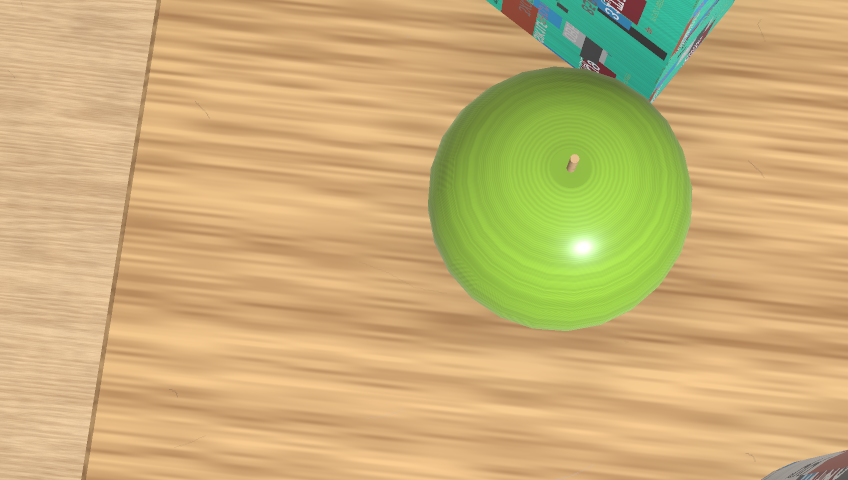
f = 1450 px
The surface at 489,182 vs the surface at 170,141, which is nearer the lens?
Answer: surface at 489,182
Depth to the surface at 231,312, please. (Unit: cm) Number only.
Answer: 47.3
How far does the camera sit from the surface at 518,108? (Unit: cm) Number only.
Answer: 41.7
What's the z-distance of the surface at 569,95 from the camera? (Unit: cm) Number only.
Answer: 41.7
